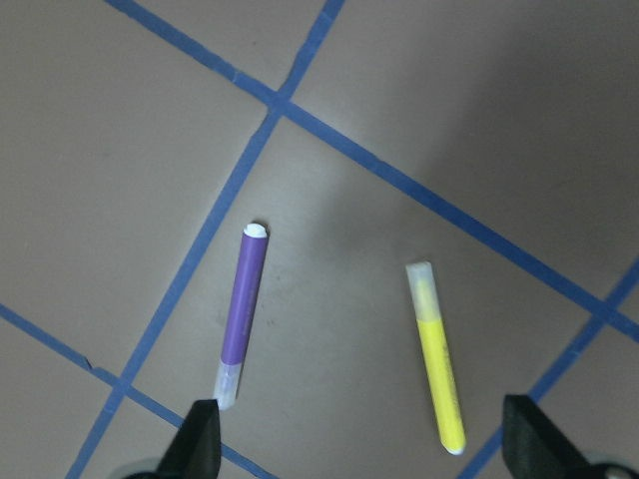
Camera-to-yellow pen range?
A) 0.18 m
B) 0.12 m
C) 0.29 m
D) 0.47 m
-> C
